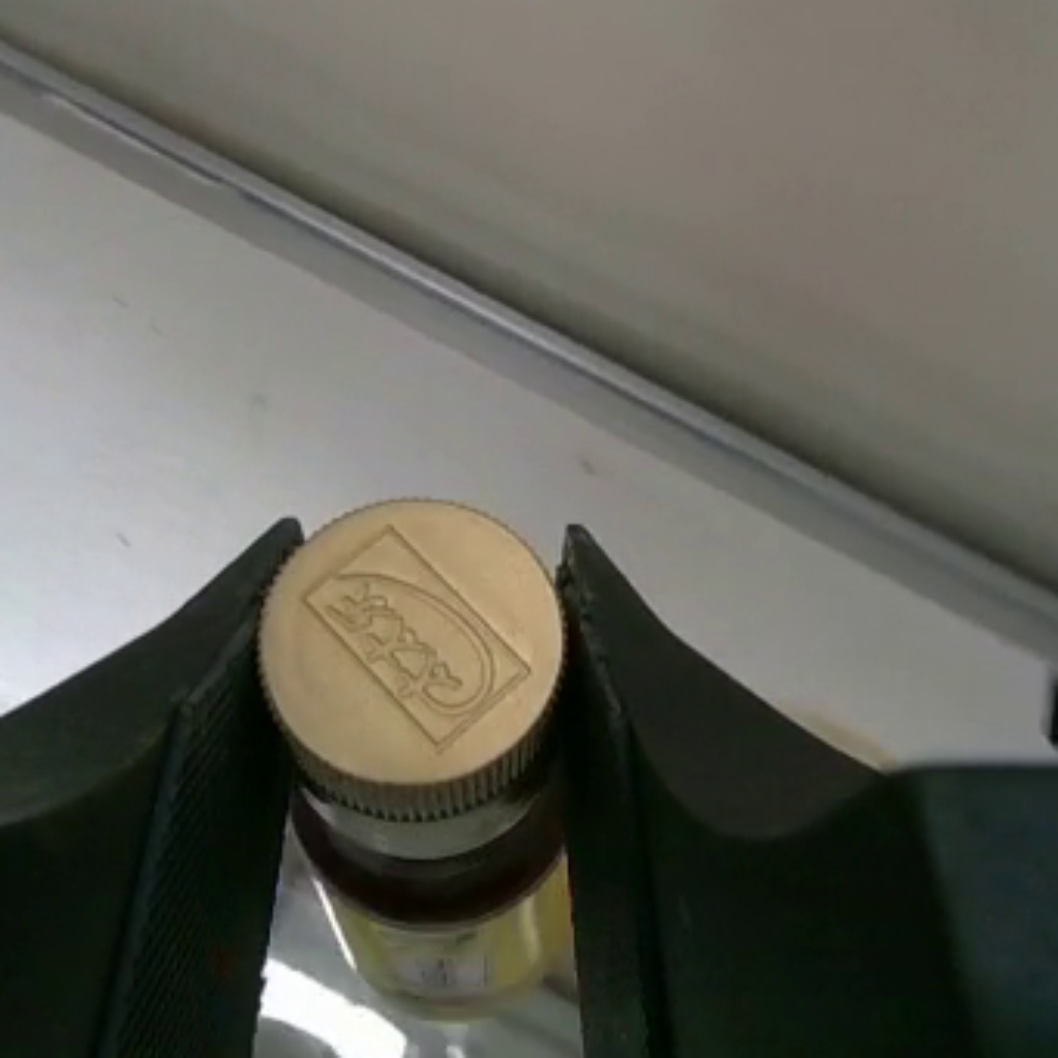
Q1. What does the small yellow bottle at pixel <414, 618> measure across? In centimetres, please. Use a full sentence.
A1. The physical width of the small yellow bottle at pixel <414, 618> comes out to 2.3 cm.

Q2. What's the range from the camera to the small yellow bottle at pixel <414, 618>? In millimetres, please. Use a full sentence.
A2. The distance between the lens and the small yellow bottle at pixel <414, 618> is 110 mm.

